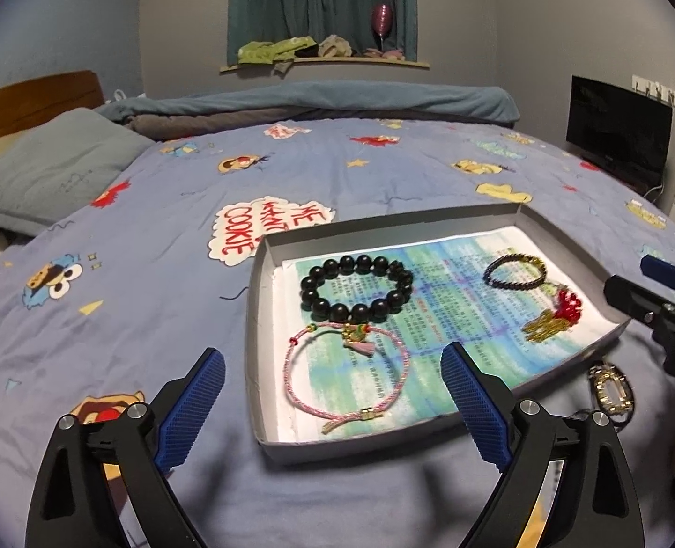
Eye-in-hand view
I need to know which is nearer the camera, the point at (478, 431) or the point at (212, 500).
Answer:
the point at (478, 431)
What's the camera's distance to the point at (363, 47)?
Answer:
210.2 cm
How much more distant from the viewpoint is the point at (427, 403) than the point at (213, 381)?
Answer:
5.3 cm
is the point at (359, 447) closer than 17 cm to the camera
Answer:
yes
